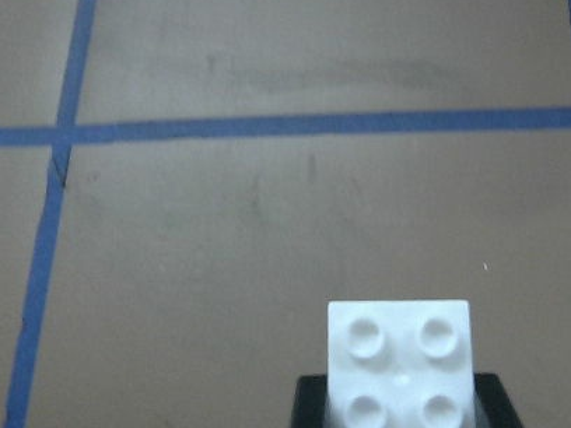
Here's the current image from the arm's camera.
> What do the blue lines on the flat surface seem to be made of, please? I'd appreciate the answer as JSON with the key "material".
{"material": "adhesive tape"}
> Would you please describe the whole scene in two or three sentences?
The photo looks down on a plain, greyish-brown surface with a few scuffs and straight blue lines that cross near the upper left. A white studded block is at the bottom, right of centre, with dark parts showing on either side of it, probably the gripper's fingers. The rest of the surface is mostly empty.
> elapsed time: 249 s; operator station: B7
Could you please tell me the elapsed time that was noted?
249 seconds
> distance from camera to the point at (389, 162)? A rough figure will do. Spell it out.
twenty-seven centimetres
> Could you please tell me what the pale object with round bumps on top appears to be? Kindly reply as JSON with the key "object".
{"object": "toy building block"}
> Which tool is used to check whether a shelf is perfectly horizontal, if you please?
A spirit level
